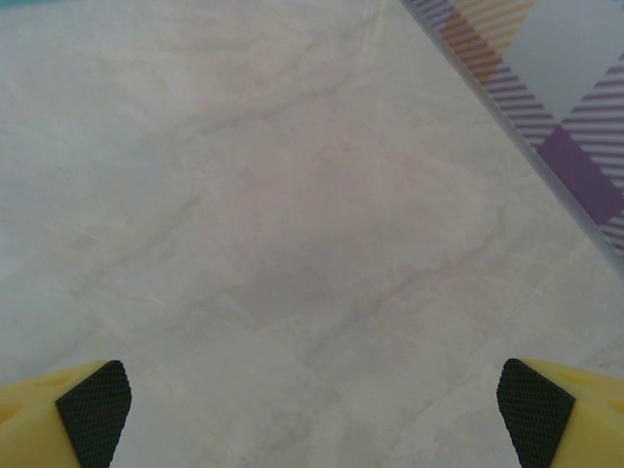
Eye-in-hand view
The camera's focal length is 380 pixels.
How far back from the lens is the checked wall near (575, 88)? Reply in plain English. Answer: From where the picture was taken, the checked wall near (575, 88) is about 0.309 m away.
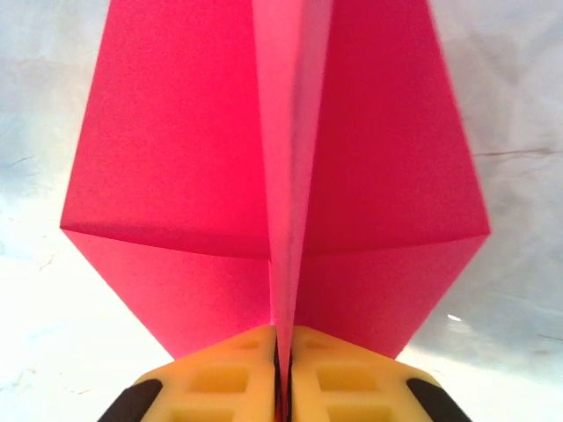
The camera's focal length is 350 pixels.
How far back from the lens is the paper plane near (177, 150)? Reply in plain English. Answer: From where the picture was taken, the paper plane near (177, 150) is about 0.087 m away.
